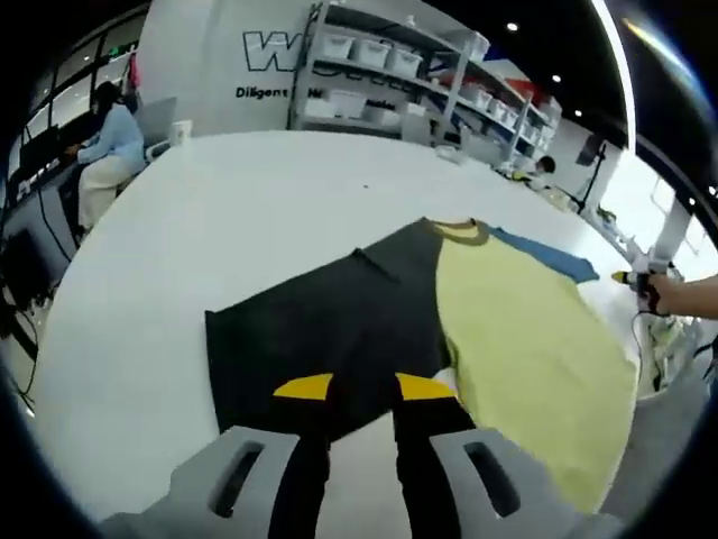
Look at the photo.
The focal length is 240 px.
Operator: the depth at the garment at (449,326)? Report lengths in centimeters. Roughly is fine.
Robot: 19
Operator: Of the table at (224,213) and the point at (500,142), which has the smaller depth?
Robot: table at (224,213)
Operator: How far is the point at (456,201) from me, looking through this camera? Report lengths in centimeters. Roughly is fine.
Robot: 46
